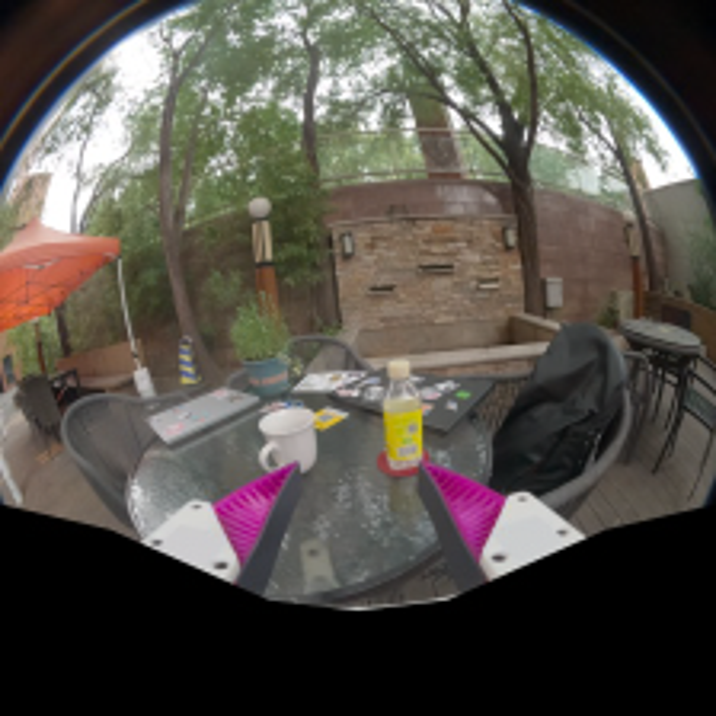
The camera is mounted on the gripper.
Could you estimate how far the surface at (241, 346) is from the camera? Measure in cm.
The camera is 77.5cm from the surface at (241, 346).
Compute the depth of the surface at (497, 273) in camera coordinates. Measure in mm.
I'd estimate 3325mm.
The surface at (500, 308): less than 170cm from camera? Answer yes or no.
no
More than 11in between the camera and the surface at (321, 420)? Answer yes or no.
yes
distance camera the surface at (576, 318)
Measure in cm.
335.2cm or so.
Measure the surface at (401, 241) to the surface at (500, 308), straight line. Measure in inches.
About 63.8in, straight-line.
